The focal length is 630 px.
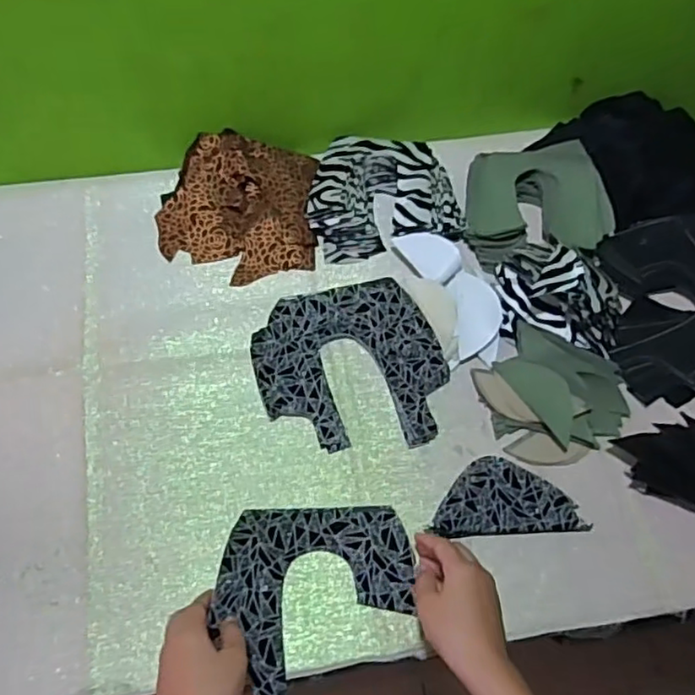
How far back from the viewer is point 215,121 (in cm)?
77.2

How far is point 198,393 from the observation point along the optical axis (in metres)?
0.658

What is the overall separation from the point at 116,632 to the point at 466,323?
0.456 metres

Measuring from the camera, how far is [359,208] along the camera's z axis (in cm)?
74.7

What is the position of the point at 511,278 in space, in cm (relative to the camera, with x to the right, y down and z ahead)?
(18.5, -7.7, 71.4)

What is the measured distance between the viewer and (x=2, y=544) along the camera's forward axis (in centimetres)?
57.6

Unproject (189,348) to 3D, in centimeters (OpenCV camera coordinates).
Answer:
(-17.1, 0.2, 68.3)

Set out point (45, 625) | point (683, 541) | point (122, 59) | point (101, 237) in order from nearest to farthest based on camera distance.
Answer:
point (45, 625)
point (683, 541)
point (122, 59)
point (101, 237)

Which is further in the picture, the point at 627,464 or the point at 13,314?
the point at 13,314

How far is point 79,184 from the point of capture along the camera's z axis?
31.27 inches

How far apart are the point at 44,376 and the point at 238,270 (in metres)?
0.237

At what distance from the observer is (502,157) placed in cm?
79.1

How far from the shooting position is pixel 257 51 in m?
0.720

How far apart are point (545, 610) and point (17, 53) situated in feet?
2.451

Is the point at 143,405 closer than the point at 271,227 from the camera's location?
Yes

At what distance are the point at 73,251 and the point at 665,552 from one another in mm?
716

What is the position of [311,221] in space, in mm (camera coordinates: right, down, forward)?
(-43, -148, 753)

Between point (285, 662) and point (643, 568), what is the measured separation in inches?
13.45

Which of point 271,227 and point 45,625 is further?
point 271,227

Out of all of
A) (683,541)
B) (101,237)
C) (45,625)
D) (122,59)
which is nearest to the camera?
(45,625)

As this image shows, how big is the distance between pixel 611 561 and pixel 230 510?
1.197 feet

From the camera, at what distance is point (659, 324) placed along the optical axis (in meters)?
0.714

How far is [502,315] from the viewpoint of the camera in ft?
2.286
